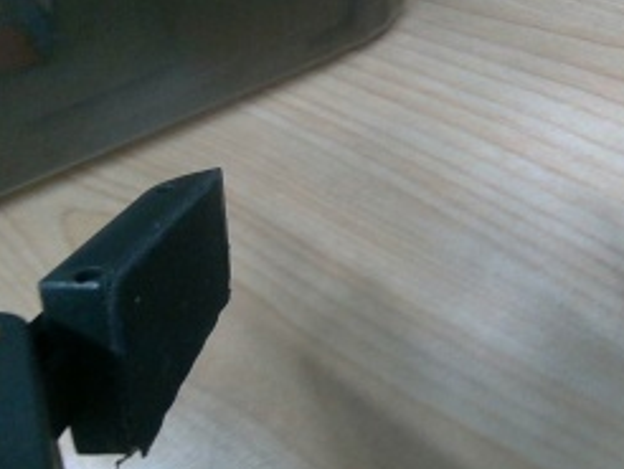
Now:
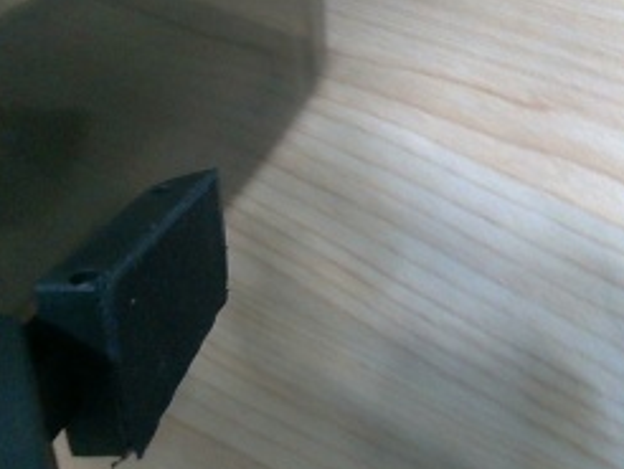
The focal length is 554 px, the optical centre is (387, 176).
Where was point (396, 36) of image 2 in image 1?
[611, 11]
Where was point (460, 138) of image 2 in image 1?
out of view
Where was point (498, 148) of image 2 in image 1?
out of view
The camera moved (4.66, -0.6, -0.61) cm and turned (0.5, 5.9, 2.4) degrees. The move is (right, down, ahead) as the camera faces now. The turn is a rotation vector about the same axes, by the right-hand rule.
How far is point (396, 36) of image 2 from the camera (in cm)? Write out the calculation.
Same point in image 1: (611, 11)
Lens distortion: small
Corrected for the turn = (611, 11) rotated by (-0.5, -5.9, -2.4) degrees = (540, 14)
Disparity in x = 540 − 396 = 144 px
Pixels from centre = 540 − 387 = 153 px
Depth = (focal length × move right − pixels from centre × move ahead) / disparity = (554 × 4.66 − 153 × (-0.61)) / 144 = (2581.64 − (-93.33)) / 144 = 2674.97 / 144 = 18.6 cm
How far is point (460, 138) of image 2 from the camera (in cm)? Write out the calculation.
Same point in image 1: out of view, so can't triangulate
Depth ≈ 15.8 cm
